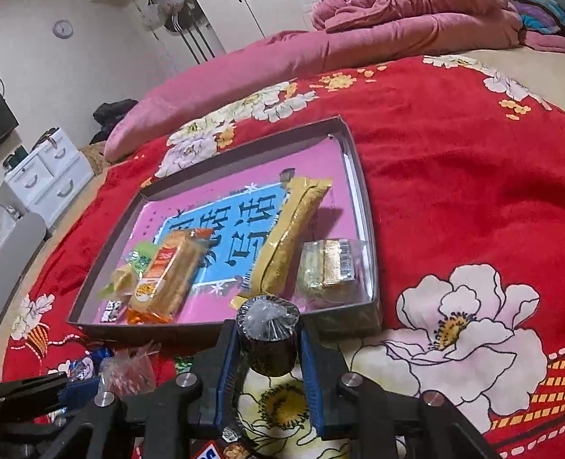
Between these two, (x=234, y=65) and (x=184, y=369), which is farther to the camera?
(x=234, y=65)

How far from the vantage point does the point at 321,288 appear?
5.84 inches

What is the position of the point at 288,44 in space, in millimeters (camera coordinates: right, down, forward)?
(21, -495, 612)

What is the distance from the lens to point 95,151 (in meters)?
1.51

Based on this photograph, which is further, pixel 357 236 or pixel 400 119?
pixel 400 119

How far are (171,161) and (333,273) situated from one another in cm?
42.3

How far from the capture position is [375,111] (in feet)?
0.98

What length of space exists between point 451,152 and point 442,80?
0.695 ft

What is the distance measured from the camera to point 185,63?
111.35 inches

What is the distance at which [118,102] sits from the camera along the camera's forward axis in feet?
6.24

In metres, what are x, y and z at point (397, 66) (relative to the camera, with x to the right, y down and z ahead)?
(0.206, -0.295, 0.395)

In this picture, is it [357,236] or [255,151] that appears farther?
[255,151]

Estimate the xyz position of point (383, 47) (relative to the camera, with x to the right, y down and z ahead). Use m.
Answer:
(0.245, -0.446, 0.525)

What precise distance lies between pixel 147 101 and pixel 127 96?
213.1 centimetres

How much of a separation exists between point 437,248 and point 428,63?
0.40 m

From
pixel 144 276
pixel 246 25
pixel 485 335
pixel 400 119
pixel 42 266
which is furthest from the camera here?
pixel 246 25

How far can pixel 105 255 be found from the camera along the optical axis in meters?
0.30

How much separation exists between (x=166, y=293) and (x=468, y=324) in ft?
0.70

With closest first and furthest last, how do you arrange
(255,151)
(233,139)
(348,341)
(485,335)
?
(485,335)
(348,341)
(255,151)
(233,139)

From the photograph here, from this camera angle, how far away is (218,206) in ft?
0.98

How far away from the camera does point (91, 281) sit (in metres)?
0.27

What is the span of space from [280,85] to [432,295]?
515 mm

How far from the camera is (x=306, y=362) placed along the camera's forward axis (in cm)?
9.1
